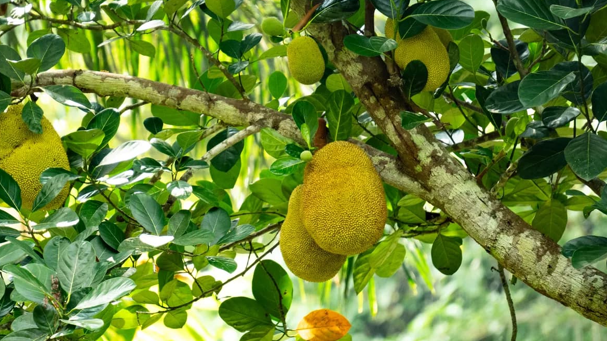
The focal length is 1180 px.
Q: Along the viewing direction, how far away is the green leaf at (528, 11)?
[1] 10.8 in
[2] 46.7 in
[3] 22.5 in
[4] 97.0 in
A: [4] 97.0 in
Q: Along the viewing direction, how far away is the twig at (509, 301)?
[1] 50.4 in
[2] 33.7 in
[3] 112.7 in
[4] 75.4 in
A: [3] 112.7 in
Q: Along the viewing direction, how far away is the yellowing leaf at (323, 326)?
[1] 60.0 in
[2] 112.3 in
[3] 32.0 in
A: [2] 112.3 in
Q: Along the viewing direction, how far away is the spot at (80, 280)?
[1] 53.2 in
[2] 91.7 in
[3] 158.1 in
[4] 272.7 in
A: [2] 91.7 in
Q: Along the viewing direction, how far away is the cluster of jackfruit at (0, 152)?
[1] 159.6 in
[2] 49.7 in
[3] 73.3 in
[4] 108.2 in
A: [4] 108.2 in
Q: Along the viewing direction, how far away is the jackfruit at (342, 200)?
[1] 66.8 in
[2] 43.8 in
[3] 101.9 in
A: [3] 101.9 in
